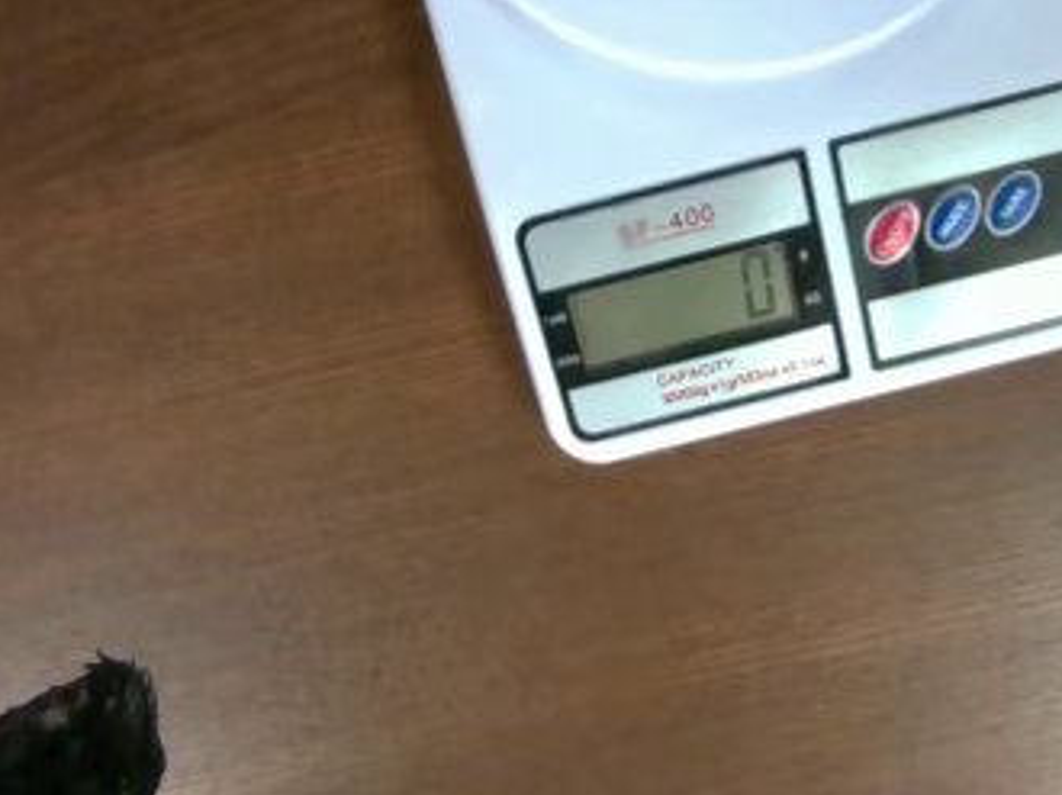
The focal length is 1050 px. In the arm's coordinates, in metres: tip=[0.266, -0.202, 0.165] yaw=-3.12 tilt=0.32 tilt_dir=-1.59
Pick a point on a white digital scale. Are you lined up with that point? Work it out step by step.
White digital scale: pixel (786, 191)
Going straight down, the gripper lands at: (650, 424)
Gap right in the picture ≈ 0.030 m
Gap up in the picture ≈ 0.056 m
Picture right, in the arm's axes = (cos(yaw), sin(yaw)) = (cos(-3.12), sin(-3.12)) = (-1.000, -0.022)
Picture up, in the arm's axes = (-sin(yaw), cos(yaw)) = (0.022, -1.000)
Move = gap right * picture right + gap up * picture up = 0.030 * (-1.000, -0.022) + 0.056 * (0.022, -1.000) = (-0.029, -0.057) m
Target = tip + move = (0.266, -0.202) + (-0.029, -0.057) = (0.237, -0.259) m
Distance to move = sqrt((-0.029)^2 + (-0.057)^2) = 0.064 m
Lined up (within 0.02 m)? 0.064 >= 0.02, so no
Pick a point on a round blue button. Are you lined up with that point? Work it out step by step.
Round blue button: pixel (1018, 194)
Going straight down, the gripper lands at: (650, 424)
Gap right in the picture ≈ 0.084 m
Gap up in the picture ≈ 0.056 m
Picture right, in the arm's axes = (cos(yaw), sin(yaw)) = (cos(-3.12), sin(-3.12)) = (-1.000, -0.022)
Picture up, in the arm's axes = (-sin(yaw), cos(yaw)) = (0.022, -1.000)
Move = gap right * picture right + gap up * picture up = 0.084 * (-1.000, -0.022) + 0.056 * (0.022, -1.000) = (-0.083, -0.058) m
Target = tip + move = (0.266, -0.202) + (-0.083, -0.058) = (0.183, -0.260) m
Distance to move = sqrt((-0.083)^2 + (-0.058)^2) = 0.101 m
Lined up (within 0.02 m)? 0.101 >= 0.02, so no
